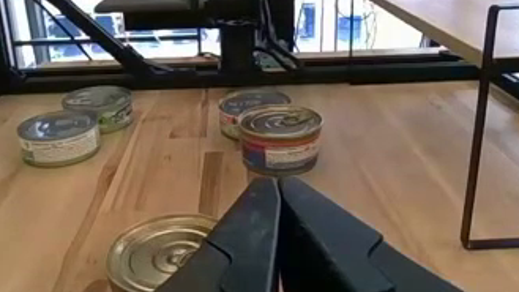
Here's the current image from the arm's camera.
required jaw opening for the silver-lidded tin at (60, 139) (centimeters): 8
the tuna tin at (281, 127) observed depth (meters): 0.50
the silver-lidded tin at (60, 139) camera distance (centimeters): 53
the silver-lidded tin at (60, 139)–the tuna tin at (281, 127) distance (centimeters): 23
